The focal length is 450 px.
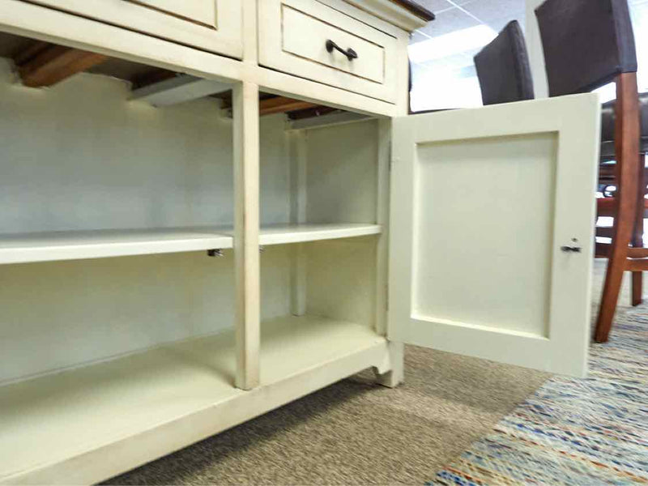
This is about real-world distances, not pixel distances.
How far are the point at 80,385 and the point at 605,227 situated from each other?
231cm

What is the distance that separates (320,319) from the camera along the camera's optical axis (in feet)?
3.95

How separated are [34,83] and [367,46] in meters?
0.61

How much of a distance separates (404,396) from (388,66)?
0.73m

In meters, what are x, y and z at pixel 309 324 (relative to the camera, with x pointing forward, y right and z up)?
(1.15, -0.04, -0.21)

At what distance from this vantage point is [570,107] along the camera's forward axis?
0.76 meters

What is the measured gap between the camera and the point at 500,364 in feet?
4.01

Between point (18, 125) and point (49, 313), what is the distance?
329mm

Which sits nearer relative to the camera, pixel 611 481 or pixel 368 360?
pixel 611 481

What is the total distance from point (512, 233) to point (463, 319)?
0.64ft

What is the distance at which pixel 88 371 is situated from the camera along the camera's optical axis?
82cm

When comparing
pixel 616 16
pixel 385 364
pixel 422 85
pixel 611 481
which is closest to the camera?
pixel 611 481

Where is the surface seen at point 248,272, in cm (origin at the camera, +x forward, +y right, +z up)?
(72, -12, -5)

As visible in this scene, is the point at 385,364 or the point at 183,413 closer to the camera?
the point at 183,413

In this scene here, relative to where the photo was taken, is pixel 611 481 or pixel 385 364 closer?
pixel 611 481

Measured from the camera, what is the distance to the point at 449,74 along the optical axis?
525 centimetres

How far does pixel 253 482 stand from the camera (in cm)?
69

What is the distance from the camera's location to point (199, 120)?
3.39ft

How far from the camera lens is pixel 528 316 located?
0.83 meters

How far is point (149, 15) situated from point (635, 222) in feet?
6.97

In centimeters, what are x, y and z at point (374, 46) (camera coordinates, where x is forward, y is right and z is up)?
(93, 10, 41)

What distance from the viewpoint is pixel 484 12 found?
11.7 ft

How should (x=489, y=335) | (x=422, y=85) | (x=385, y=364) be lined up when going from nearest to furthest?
(x=489, y=335)
(x=385, y=364)
(x=422, y=85)
